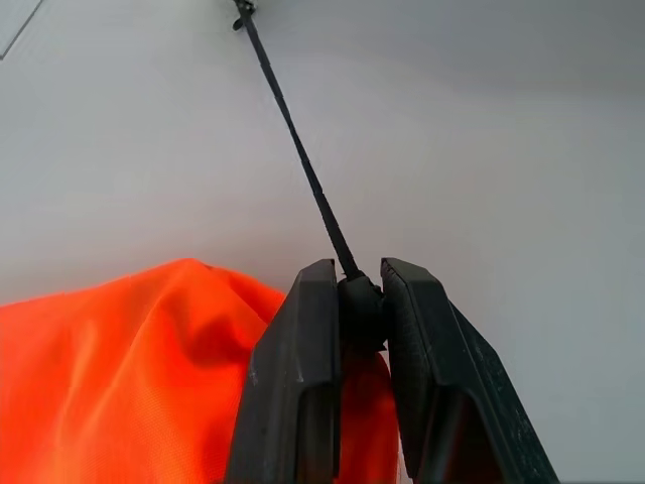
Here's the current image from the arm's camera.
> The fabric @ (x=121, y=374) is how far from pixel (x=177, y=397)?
0.6 inches
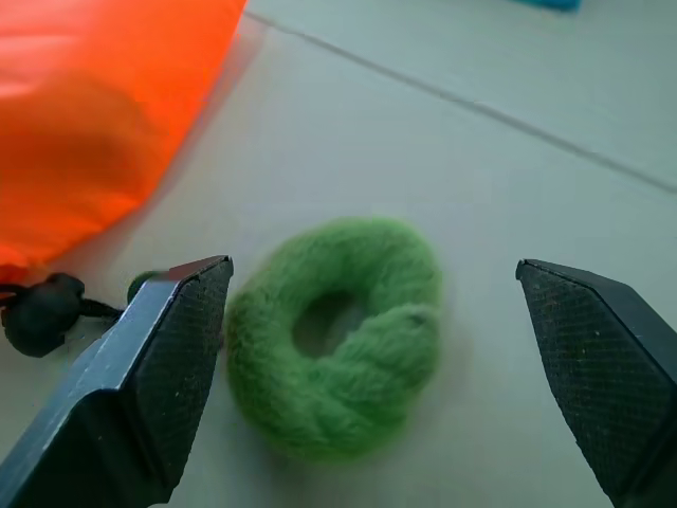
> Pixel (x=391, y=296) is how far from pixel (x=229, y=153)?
3.7 inches
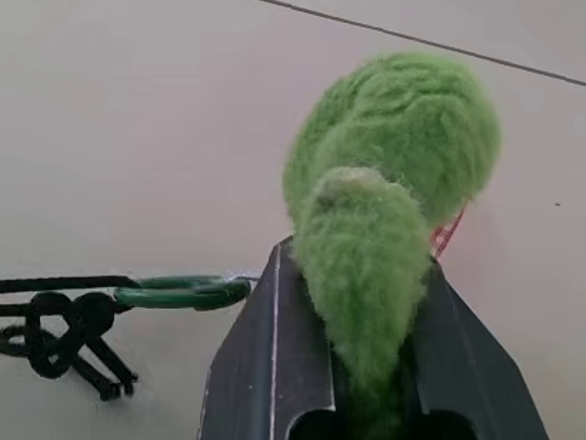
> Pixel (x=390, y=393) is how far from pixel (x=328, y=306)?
0.5 inches
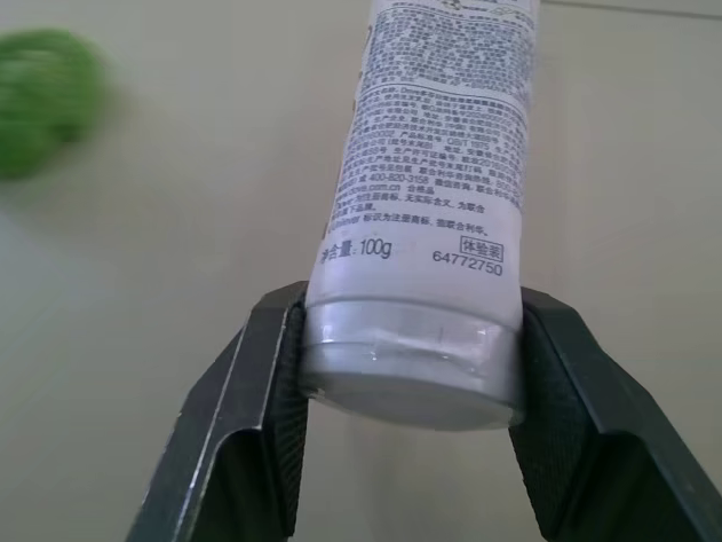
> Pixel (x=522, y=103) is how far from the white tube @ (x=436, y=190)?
1.6 inches
